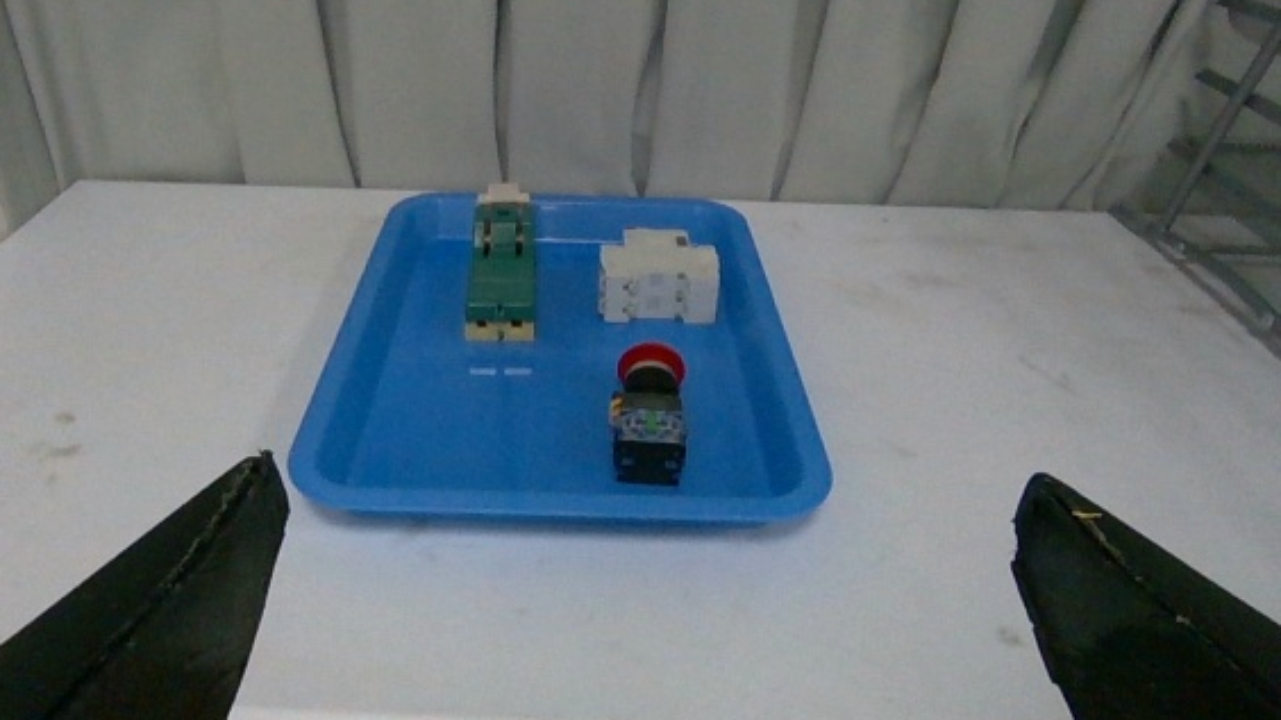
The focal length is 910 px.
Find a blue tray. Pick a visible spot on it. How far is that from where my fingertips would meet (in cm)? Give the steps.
Where the fingertips would meet: pixel (633, 466), depth ≈ 10.2 cm
Blue tray: pixel (398, 423), depth ≈ 50.8 cm
Forward = object depth - fingertip depth = 50.8 - 10.2 = 40.6 cm
Right of the fingertips ≈ -9.6 cm
Down from the fingertips ≈ 6.2 cm
Total distance = √(forward² + right² + down²) = √(40.6² + (-9.6)² + 6.2²) = 42.2 cm
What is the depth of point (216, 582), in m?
0.083
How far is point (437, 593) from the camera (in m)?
0.409
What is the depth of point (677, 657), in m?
0.382
